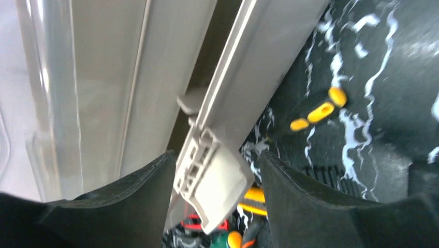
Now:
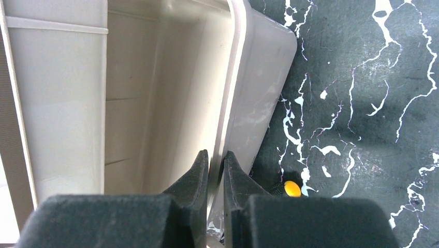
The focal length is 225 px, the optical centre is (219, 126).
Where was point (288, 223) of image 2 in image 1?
on the gripper
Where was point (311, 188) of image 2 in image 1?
[345, 77]
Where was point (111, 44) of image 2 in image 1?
out of view
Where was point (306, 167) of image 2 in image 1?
[337, 53]
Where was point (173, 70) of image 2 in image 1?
out of view
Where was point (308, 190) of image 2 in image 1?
[341, 80]
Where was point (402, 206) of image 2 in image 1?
out of view
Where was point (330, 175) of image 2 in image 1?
[365, 53]
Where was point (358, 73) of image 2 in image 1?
out of view
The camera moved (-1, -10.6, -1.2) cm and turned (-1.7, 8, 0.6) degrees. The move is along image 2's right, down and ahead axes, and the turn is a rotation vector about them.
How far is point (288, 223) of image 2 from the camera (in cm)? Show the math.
In image 1: it moves with the camera, so can't triangulate
Estimated depth ≈ 3.1 cm
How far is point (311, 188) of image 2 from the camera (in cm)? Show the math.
In image 1: (345, 77)
Lens distortion: small
With the camera's turn undone = (345, 77) rotated by (1.7, -8, -0.6) degrees = (307, 72)
Disparity in y = 72 - 188 = -116 px
Pixels from centre = 72 - 126 = -54 px
Depth = (focal length · move down - pixels from centre · move ahead) / disparity = (225 · (-10.6) - (-54) · (-1.2)) / (-116) = (-2385 - 64.8) / (-116) = -2449.8 / (-116) = 21.1 cm
